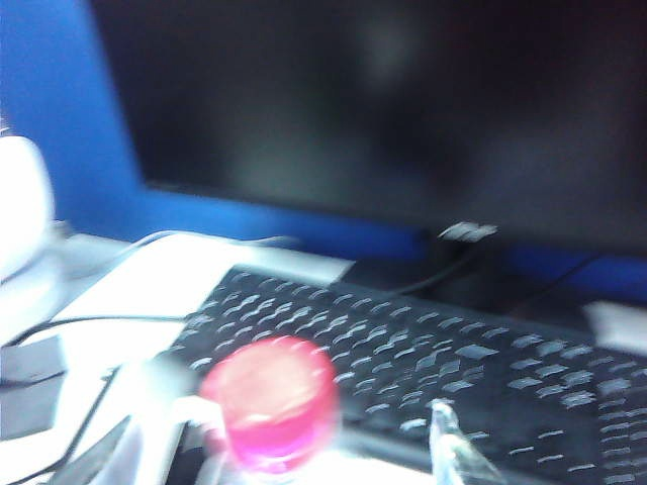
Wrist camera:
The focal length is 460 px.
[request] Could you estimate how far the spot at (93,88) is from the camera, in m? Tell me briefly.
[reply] Close to 0.549 m.
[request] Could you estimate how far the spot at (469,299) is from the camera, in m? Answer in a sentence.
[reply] It's roughly 0.431 m from the lens.
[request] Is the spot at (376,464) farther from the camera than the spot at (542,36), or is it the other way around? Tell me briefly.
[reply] Probably the spot at (376,464).
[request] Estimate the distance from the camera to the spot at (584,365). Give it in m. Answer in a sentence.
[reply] I'd say 0.372 m.
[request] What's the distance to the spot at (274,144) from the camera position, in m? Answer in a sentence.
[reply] Its depth is about 0.364 m.
